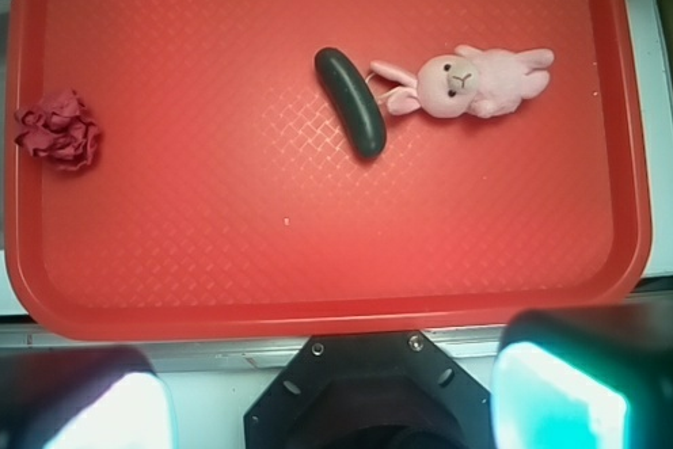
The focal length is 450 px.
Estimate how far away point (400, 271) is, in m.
0.288
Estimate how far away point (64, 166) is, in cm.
28.1
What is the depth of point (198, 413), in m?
0.281
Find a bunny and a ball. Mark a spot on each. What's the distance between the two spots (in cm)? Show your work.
Bunny: at (468, 83), depth: about 26.2 cm
Ball: at (57, 130), depth: about 27.5 cm
Difference in the image plane: about 25.6 cm
Depth difference = 27.5 - 26.2 = 1.3 cm
Total distance = sqrt(difference in the image plane^2 + depth difference^2) = sqrt(25.6^2 + 1.3^2) = 25.6 cm
